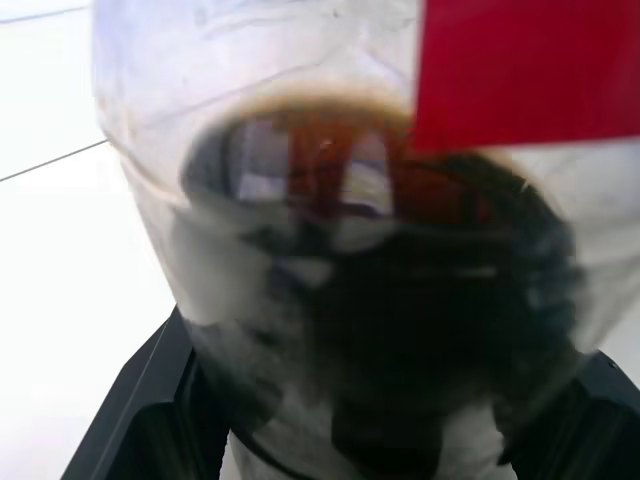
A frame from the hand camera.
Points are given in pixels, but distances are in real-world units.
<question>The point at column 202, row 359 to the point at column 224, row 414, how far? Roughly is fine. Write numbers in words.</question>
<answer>one centimetre</answer>
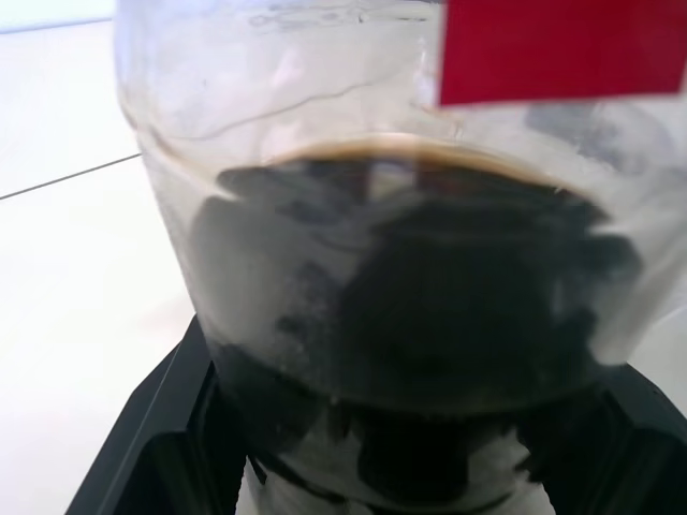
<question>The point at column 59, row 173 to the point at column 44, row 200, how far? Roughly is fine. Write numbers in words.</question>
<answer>two centimetres</answer>
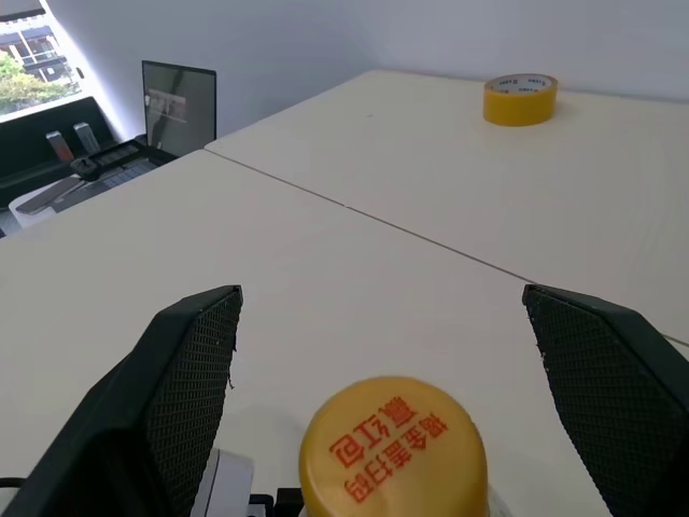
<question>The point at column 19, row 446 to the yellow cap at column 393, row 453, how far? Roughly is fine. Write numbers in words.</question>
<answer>twenty-nine centimetres</answer>
